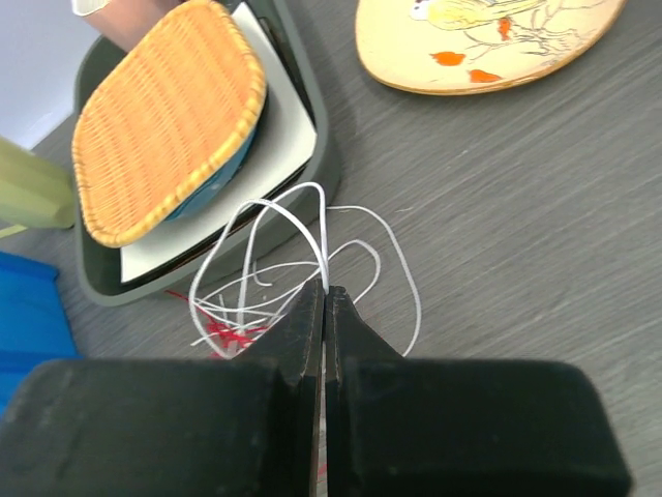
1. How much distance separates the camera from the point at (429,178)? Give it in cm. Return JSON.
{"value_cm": 29.6}
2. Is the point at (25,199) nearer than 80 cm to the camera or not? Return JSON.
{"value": true}
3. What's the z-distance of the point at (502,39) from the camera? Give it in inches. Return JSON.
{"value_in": 11.6}
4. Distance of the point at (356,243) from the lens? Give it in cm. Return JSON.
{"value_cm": 30.7}
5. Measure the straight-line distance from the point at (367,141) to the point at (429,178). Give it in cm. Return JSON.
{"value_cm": 6.5}
